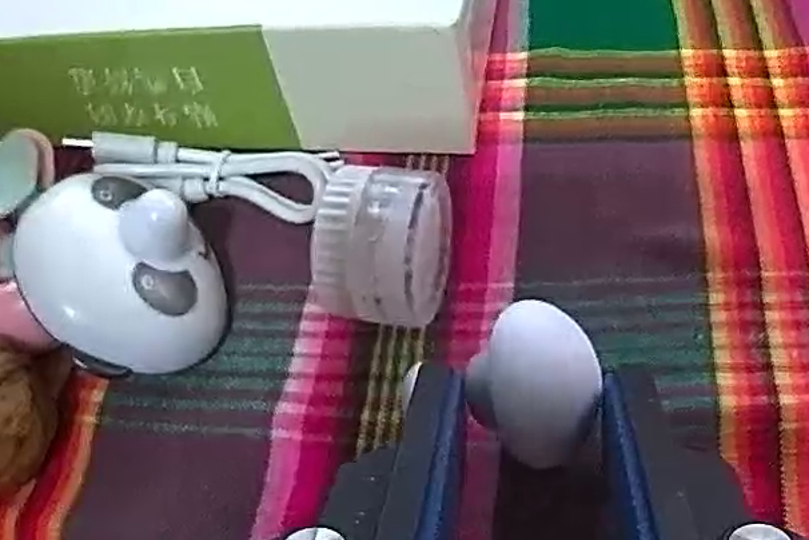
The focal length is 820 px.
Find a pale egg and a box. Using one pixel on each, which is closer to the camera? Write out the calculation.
Pale egg: at (533, 376), depth ≈ 11.6 cm
Box: at (23, 83), depth ≈ 15.9 cm
Comparison: 11.6 < 15.9
Answer: pale egg
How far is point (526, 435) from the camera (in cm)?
11.8
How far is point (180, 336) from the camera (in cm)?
13.2
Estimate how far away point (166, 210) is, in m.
0.136
